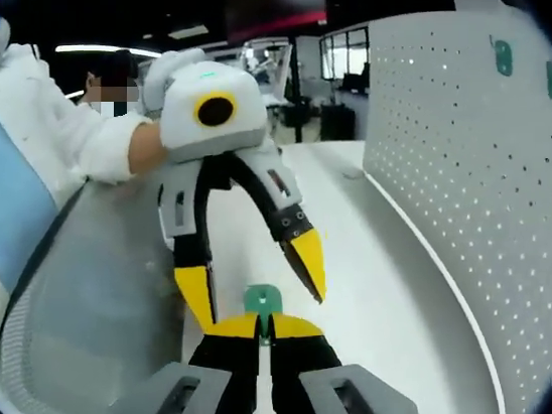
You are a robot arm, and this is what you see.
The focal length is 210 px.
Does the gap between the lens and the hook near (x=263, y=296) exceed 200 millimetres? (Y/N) N
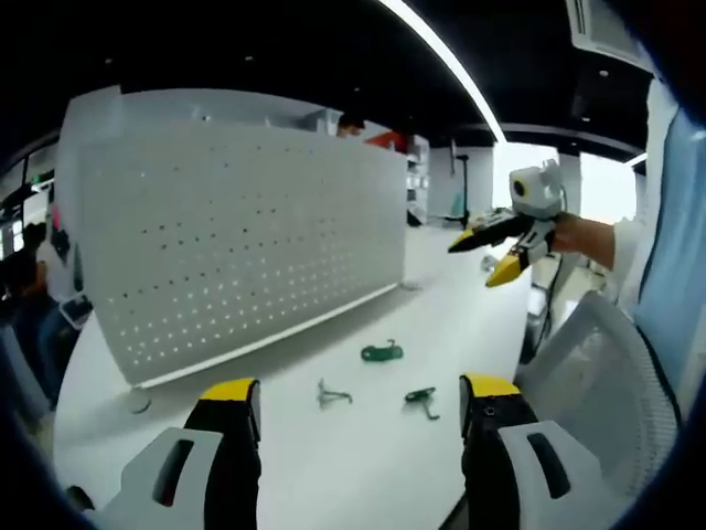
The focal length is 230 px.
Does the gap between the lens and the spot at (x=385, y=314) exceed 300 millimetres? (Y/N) Y
